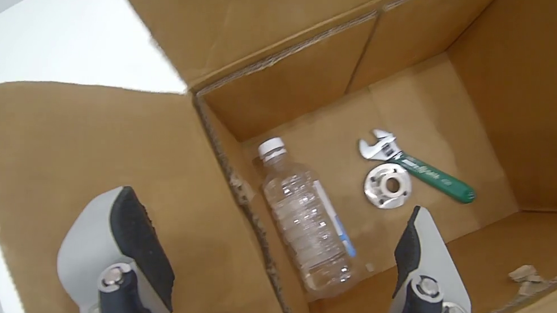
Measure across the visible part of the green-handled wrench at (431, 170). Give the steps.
Real size ≈ 13.1 cm
Opposite edges: (374, 144), (473, 189)
Size in the image = √((473 − 374)² + (189 − 144)²) = 109 px
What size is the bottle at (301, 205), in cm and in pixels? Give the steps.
Real size ≈ 18.1 cm
Opposite edges: (271, 138), (340, 292)
Size in the image = √((340 − 271)² + (292 − 138)²) = 169 px
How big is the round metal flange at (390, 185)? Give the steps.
Real size ≈ 5.7 cm
Opposite edges: (364, 185), (411, 185)
Size in the image = 411 − 364 = 47 px
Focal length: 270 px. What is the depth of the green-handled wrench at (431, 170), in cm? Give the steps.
Distance = focal length × real size ÷ size in the image = 270 × 13.1 ÷ 109 = 32.4 cm
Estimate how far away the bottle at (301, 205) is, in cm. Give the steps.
Distance = focal length × real size ÷ size in the image = 270 × 18.1 ÷ 169 = 28.9 cm
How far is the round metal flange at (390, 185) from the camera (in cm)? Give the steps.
Distance = focal length × real size ÷ size in the image = 270 × 5.7 ÷ 47 = 32.7 cm
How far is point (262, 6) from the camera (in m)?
0.16
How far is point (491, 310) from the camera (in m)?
0.18
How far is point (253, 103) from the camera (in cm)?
25.4
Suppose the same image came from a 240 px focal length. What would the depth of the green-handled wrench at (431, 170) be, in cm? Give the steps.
Distance = focal length × real size ÷ size in the image = 240 × 13.1 ÷ 109 = 28.8 cm
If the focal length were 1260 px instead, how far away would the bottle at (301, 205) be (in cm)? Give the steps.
Distance = focal length × real size ÷ size in the image = 1260 × 18.1 ÷ 169 = 134.9 cm
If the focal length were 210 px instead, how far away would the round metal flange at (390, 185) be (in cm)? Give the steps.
Distance = focal length × real size ÷ size in the image = 210 × 5.7 ÷ 47 = 25.5 cm
